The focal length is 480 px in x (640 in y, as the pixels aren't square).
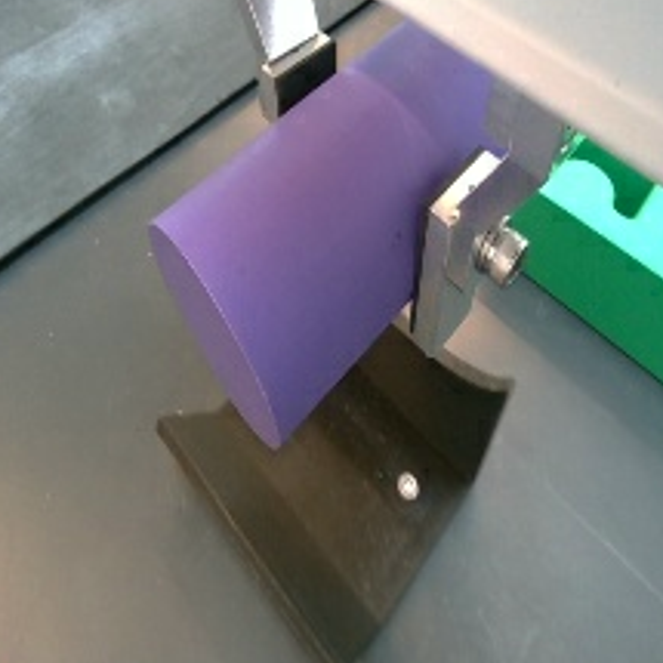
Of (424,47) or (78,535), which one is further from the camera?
(78,535)

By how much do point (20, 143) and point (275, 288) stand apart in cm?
30.3

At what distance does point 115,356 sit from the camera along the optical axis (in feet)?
0.957

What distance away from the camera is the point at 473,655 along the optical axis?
21.2 cm

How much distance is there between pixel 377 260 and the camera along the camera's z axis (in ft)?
0.404

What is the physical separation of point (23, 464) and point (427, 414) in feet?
0.715

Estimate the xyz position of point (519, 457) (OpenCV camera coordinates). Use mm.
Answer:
(101, 51, 253)

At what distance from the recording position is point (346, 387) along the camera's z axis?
268 mm

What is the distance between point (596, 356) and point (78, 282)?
327mm

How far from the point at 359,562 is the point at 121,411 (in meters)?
0.149

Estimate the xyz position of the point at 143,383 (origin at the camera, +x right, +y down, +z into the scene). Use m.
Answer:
(-0.109, 0.023, 0.282)

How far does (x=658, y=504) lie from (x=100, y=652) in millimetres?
278

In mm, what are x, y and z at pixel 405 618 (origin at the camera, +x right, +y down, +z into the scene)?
(35, 100, 221)

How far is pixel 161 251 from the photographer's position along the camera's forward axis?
126 mm

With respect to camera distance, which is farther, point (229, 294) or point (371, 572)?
point (371, 572)

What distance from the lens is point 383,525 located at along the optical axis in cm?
23.3

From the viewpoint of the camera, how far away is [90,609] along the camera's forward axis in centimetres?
22.8

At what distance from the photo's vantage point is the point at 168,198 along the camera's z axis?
35.0 cm

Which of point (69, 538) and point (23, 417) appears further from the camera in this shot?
point (23, 417)

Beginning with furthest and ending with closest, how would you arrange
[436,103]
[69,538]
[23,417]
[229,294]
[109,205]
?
[109,205] > [23,417] > [69,538] > [436,103] > [229,294]

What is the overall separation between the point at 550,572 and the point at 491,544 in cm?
2.9

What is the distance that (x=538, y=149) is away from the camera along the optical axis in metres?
0.105

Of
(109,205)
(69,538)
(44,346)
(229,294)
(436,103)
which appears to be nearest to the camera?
(229,294)
